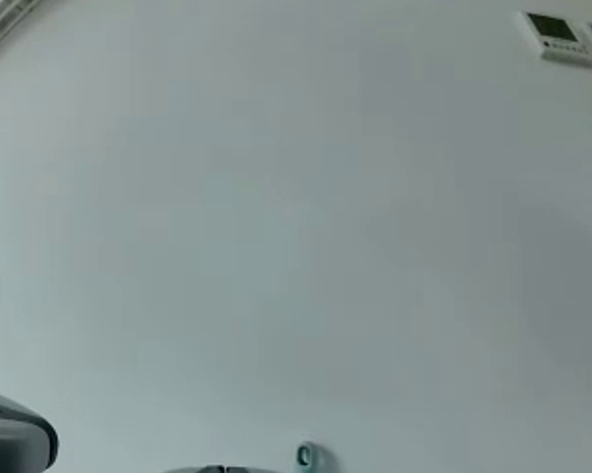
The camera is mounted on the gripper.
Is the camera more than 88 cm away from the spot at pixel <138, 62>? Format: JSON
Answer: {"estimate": false}
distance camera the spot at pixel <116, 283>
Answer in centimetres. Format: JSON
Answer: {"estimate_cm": 37.2}
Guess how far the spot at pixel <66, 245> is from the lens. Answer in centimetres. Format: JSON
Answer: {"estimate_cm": 41.6}
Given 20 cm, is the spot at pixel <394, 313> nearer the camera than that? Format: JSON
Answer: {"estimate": false}
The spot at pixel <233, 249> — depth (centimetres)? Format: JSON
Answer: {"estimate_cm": 35.1}
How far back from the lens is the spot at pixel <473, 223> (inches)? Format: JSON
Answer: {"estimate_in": 12.2}
